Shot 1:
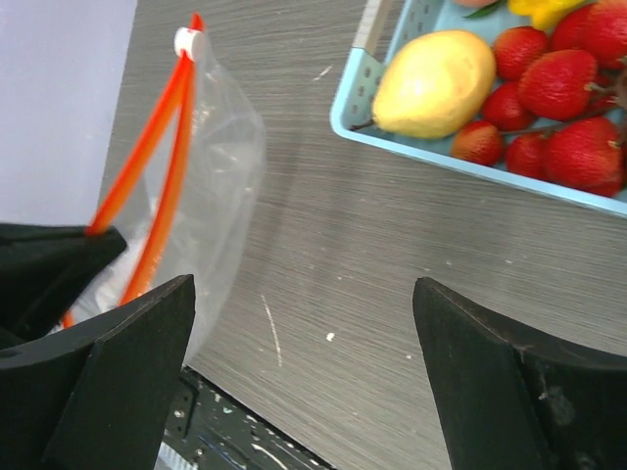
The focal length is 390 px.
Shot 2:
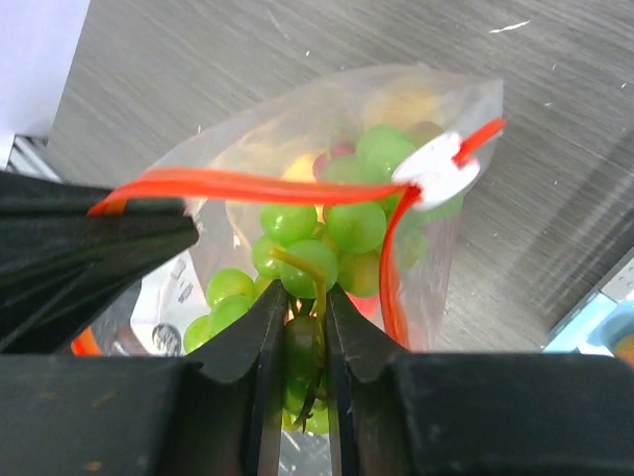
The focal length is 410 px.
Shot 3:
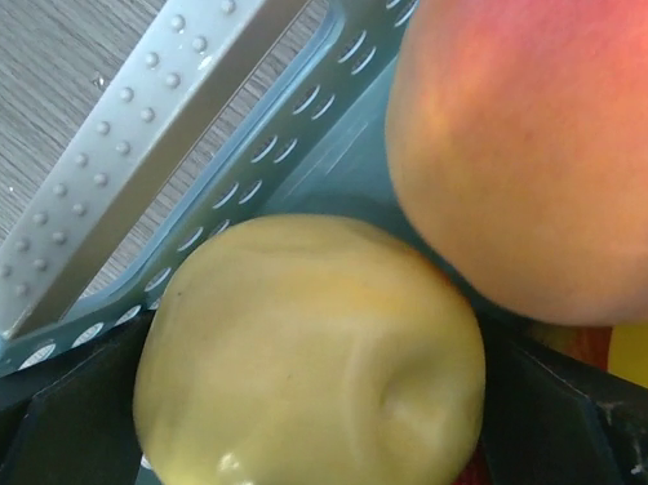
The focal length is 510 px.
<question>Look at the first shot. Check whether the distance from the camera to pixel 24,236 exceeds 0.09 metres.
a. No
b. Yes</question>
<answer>b</answer>
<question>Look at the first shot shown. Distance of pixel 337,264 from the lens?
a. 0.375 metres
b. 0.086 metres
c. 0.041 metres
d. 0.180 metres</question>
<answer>a</answer>
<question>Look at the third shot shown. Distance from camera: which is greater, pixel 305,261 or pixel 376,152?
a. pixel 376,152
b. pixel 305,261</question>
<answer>a</answer>
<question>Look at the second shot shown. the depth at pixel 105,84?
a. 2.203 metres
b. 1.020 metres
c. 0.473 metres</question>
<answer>c</answer>
